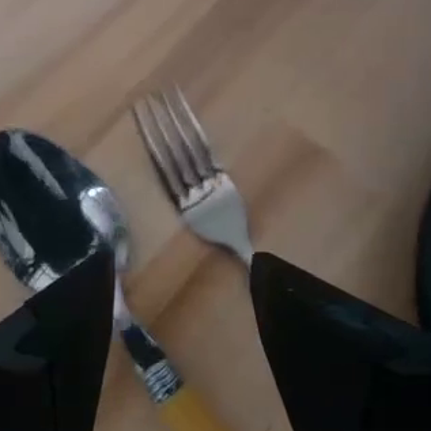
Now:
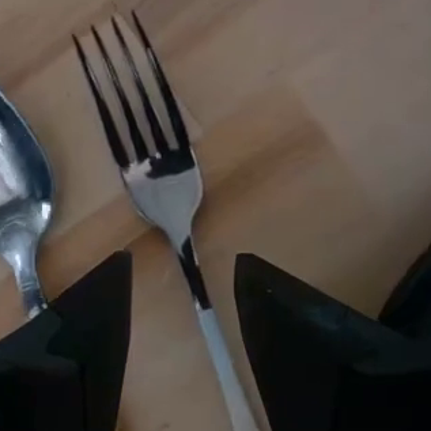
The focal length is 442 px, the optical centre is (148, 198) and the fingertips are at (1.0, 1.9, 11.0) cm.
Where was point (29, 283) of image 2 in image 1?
[125, 321]
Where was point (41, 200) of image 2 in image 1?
[116, 245]
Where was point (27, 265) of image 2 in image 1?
[120, 304]
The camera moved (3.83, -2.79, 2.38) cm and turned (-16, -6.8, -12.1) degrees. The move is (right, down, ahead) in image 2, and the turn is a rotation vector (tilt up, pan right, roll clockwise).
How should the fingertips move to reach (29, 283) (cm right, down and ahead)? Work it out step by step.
In image 1: (125, 321)
Lens distortion: small
Without the rotation = (125, 321) rotated by (16, 6.8, 12.1) degrees = (166, 193)
Shift in x = 166 - 29 = 137 px
Pixels from centre = 166 - 148 = 18 px
Depth = (focal length × move right - pixels from centre × move ahead) / shift = (442 × 3.83 - 18 × 2.38) / 137 = (1692.86 - 42.84) / 137 = 1650.02 / 137 = 12.0 cm
Right of the camera = (x - centre x) × depth / focal length = (29 - 148) × 12.0 / 442 = -3.2 cm
Down from the camera = (y - centre y) × depth / focal length = (283 - 198) × 12.0 / 442 = 2.3 cm
From the fingertips = (right, down, depth) - fingertips = (-3.2, 2.3, 12.0) - (1.0, 1.9, 11.0) = (-4.2, 0.4, 1.0) cm
Would the fingertips close on that exact spot? maybe
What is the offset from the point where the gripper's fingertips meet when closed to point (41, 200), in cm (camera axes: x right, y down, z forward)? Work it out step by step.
In image 1: (116, 245)
Lens distortion: small
Without the rotation = (116, 245) rotated by (16, 6.8, 12.1) degrees = (172, 119)
Shift in x = 172 - 41 = 131 px
Pixels from centre = 172 - 148 = 24 px
Depth = (focal length × move right - pixels from centre × move ahead) / shift = (442 × 3.83 - 24 × 2.38) / 131 = (1692.86 - 57.12) / 131 = 1635.74 / 131 = 12.5 cm
Right of the camera = (x - centre x) × depth / focal length = (41 - 148) × 12.5 / 442 = -3.0 cm
Down from the camera = (y - centre y) × depth / focal length = (200 - 198) × 12.5 / 442 = 0.1 cm
From the fingertips = (right, down, depth) - fingertips = (-3.0, 0.1, 12.5) - (1.0, 1.9, 11.0) = (-4.0, -1.8, 1.5) cm
Would the fingertips close on that exact spot? no
